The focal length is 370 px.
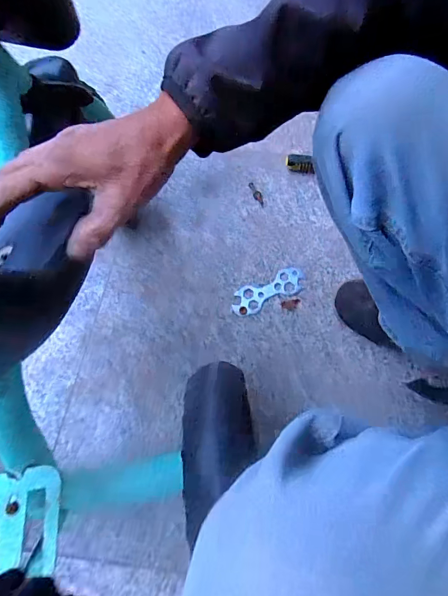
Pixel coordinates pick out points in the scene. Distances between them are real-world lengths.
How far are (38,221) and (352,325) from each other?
0.45 m

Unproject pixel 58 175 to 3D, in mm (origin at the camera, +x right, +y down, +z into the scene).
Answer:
(-110, -84, 247)

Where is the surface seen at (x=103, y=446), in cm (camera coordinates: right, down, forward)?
(-15.3, 17.8, 58.1)

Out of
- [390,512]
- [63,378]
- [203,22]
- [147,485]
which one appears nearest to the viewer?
[390,512]

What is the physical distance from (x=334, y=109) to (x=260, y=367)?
0.41 meters

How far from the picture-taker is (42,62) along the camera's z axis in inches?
17.82

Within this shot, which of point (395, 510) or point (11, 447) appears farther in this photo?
point (11, 447)

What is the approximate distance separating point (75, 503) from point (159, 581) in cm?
15.9

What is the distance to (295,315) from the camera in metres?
0.61

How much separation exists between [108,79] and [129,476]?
770 mm

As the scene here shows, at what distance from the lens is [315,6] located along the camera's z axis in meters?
0.22

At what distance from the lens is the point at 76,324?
633 millimetres

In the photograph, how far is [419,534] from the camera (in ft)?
0.68

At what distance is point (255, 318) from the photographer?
0.61m

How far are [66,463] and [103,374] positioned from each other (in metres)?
0.11

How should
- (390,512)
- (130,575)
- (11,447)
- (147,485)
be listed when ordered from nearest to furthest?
1. (390,512)
2. (11,447)
3. (147,485)
4. (130,575)

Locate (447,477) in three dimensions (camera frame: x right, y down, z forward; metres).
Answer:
(0.123, 0.092, 0.228)

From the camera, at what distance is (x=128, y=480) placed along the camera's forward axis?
483mm

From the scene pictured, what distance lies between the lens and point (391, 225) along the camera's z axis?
27.4 centimetres

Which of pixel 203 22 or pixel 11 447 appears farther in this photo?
pixel 203 22

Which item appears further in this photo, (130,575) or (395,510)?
(130,575)

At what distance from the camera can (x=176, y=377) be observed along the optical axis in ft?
1.97

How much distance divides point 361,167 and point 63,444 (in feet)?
1.75
